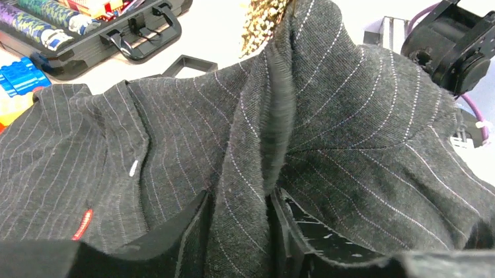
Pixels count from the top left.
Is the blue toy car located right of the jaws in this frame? nope
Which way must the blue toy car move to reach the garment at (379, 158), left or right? right
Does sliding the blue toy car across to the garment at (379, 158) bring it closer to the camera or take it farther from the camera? closer
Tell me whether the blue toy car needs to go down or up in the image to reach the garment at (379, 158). down
